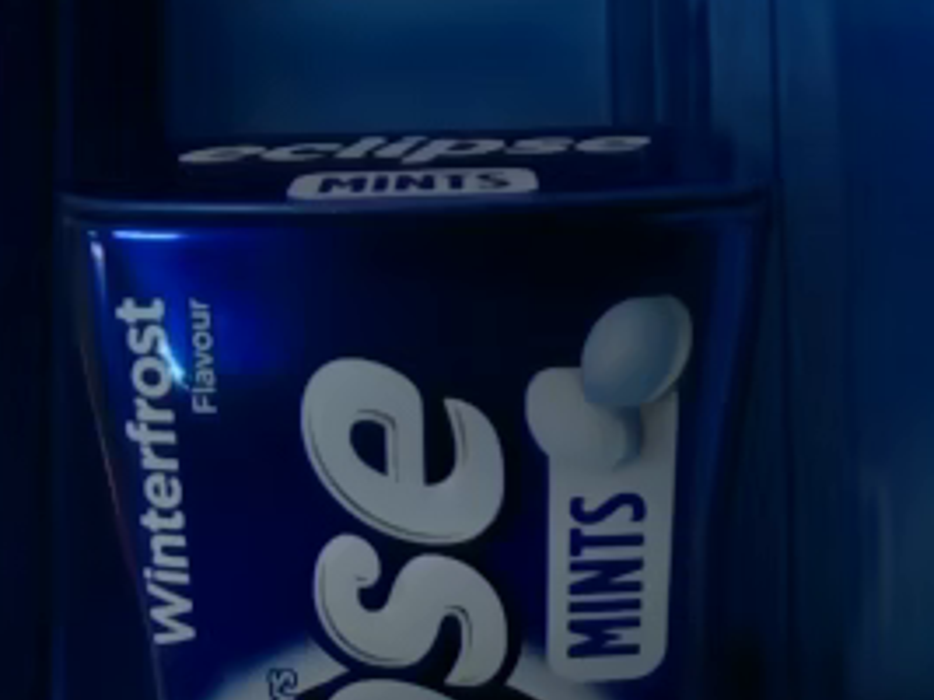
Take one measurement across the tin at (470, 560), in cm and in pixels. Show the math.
True size ≈ 3.4 cm
Opposite edges: (127, 560), (711, 560)
Size in the image = 711 − 127 = 584 px
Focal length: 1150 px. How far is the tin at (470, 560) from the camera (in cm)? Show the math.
Depth = focal length × true size / size in the image = 1150 × 3.4 / 584 = 6.7 cm
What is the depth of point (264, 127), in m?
0.21
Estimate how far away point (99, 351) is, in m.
0.06
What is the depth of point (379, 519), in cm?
6.6
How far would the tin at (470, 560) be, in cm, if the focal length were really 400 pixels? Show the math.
Depth = focal length × true size / size in the image = 400 × 3.4 / 584 = 2.3 cm
